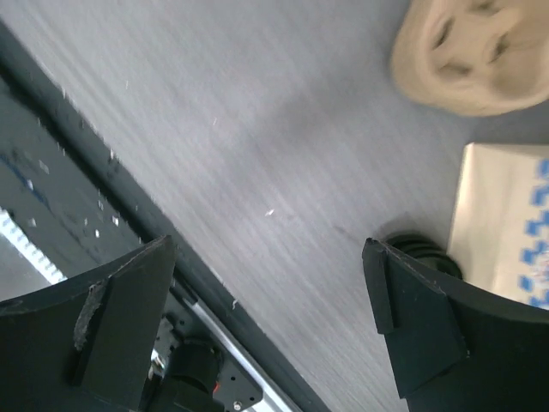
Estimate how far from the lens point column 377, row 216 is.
365 mm.
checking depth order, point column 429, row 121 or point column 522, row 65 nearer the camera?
Point column 522, row 65.
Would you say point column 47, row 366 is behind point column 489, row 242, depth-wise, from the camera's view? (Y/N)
N.
